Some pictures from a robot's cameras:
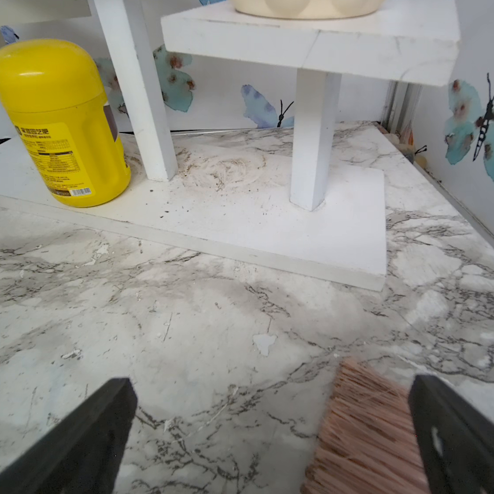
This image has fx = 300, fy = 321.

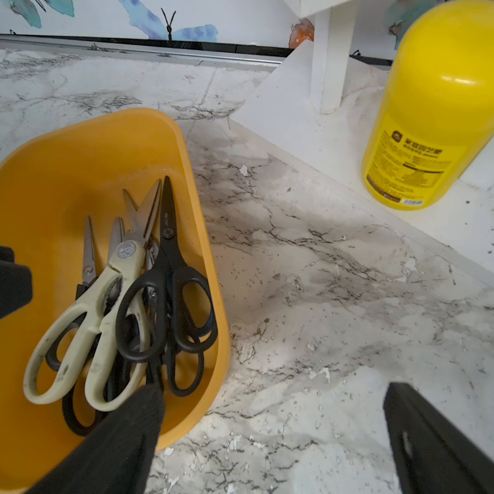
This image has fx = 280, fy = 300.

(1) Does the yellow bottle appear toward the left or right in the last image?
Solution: Right.
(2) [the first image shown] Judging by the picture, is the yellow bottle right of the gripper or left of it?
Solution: Left.
